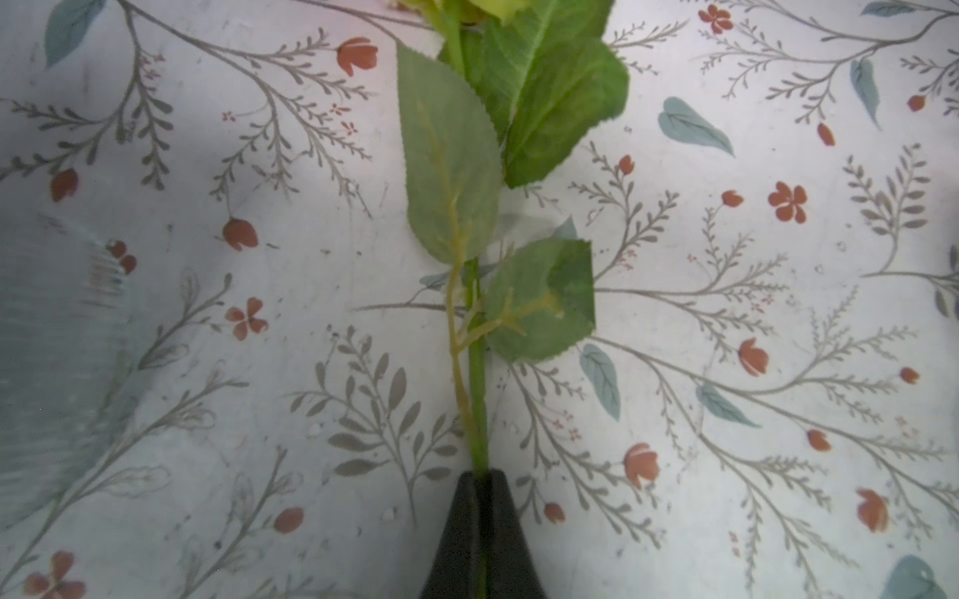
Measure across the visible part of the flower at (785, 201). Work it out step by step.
True size ≈ 1.5 cm
Edge pixels: (768, 201), (805, 202)
Size in pixels = √((805 − 768)² + (202 − 201)²) = 37 px
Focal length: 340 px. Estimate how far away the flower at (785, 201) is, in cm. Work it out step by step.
Depth = focal length × true size / size in pixels = 340 × 1.5 / 37 = 13.8 cm
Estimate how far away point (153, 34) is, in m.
0.12
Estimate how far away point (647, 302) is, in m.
0.12
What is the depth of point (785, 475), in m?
0.11
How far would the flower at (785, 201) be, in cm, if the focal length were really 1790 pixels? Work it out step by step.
Depth = focal length × true size / size in pixels = 1790 × 1.5 / 37 = 72.6 cm
